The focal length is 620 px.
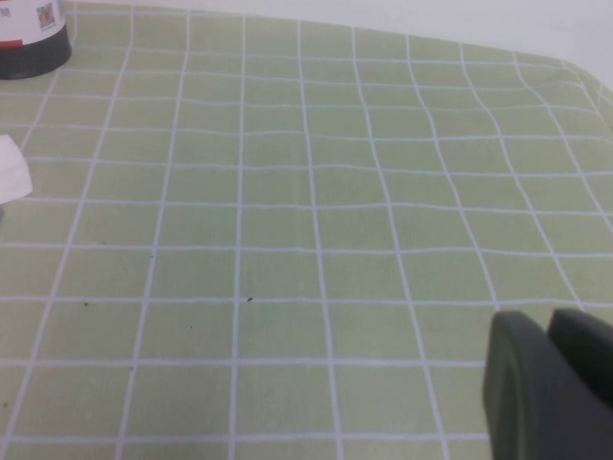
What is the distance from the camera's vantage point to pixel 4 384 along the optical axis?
0.750 ft

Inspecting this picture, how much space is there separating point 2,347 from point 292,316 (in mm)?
115

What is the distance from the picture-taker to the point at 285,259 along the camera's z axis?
0.959 feet

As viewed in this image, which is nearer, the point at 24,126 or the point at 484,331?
the point at 484,331

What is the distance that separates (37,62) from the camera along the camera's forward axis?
387mm

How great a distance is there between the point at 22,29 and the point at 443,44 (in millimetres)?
292

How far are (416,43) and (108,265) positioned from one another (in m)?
0.302

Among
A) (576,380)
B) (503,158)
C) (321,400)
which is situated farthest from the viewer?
(503,158)

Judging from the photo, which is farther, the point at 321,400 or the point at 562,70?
the point at 562,70

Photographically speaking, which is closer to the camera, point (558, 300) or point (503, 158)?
point (558, 300)

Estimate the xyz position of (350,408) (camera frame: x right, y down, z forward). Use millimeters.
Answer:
(17, 68, 236)

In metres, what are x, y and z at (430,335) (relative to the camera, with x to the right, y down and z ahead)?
(0.054, 0.046, 0.267)

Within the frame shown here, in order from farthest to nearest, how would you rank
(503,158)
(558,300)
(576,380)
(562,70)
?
1. (562,70)
2. (503,158)
3. (558,300)
4. (576,380)

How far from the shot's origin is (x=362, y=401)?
0.238 metres

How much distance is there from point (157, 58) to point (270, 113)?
0.319 ft

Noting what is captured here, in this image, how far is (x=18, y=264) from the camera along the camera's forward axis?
274 mm

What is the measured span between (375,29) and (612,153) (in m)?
0.192

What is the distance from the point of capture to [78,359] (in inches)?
9.44

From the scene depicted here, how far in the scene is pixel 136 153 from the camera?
13.50 inches

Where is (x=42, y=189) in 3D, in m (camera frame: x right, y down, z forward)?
(-0.133, -0.020, 0.313)

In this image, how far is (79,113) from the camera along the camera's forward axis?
0.366m

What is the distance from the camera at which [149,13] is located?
45.6cm

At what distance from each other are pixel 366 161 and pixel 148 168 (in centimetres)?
12.3
